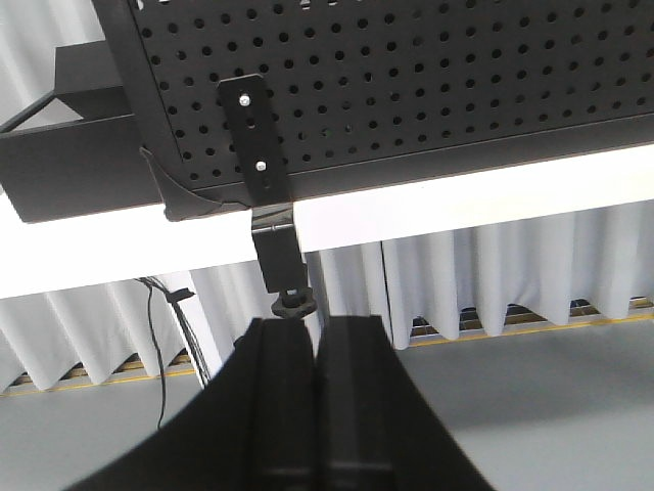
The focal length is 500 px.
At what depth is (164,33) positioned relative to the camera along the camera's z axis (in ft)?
0.995

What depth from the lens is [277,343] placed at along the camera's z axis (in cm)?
10.1

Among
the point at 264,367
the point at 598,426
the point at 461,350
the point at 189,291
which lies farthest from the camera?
the point at 461,350

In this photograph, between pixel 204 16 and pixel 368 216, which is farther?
pixel 368 216

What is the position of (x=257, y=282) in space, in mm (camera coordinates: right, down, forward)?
(-147, 152, 1291)

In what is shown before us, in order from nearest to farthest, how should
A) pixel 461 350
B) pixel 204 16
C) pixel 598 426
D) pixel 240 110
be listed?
1. pixel 204 16
2. pixel 240 110
3. pixel 598 426
4. pixel 461 350

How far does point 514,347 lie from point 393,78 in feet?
3.881

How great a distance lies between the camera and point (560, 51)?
31.4 cm

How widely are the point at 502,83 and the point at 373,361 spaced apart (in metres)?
0.280

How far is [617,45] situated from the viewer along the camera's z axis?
31.3 centimetres

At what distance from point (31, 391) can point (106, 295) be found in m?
0.394

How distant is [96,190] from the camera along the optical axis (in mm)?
395

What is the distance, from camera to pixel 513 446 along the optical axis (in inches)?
42.85

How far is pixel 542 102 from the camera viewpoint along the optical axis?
1.086 feet

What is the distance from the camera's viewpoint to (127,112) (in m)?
0.368

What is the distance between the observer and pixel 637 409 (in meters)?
1.112

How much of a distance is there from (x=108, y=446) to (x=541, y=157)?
1.276m

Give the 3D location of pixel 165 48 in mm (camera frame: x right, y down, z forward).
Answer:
(-91, -107, 308)

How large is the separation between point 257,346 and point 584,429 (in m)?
1.233

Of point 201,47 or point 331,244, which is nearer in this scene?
point 201,47

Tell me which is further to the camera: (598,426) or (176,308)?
(598,426)

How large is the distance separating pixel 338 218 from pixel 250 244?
0.065 m

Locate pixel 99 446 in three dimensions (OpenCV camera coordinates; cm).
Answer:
(-53.5, 55.5, 126.5)
